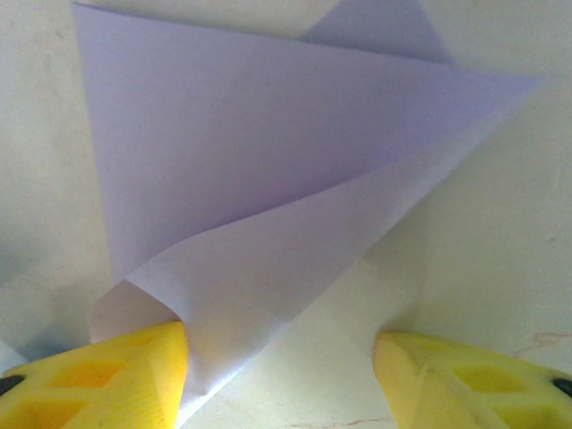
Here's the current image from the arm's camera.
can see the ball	No.
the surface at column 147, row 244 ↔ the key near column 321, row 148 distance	Key not visible.
